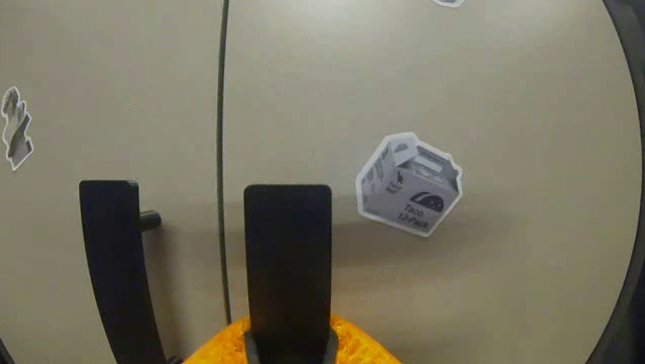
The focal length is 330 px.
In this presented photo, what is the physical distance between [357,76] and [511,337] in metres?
0.177

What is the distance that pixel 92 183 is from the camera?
96 mm

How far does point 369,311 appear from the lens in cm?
13.9

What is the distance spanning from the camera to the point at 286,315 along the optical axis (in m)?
0.102

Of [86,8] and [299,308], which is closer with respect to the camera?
[299,308]

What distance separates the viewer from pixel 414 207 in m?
0.138

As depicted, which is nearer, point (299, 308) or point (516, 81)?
point (299, 308)

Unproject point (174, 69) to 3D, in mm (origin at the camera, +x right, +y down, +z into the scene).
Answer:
(-71, -63, 137)

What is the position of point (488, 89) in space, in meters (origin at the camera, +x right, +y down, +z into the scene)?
(0.081, -0.050, 0.136)

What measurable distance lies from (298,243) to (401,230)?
56 mm

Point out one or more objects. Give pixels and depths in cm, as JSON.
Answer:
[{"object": "shoe cabinet", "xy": [452, 109], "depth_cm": 13.7}]

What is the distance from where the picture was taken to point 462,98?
137 millimetres

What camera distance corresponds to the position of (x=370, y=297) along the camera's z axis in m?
0.139

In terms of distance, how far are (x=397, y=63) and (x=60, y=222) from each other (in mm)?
206

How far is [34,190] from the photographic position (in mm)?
139

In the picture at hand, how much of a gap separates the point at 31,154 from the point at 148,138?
9.5cm

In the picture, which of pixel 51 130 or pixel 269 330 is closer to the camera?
pixel 269 330

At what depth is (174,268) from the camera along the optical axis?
0.459ft
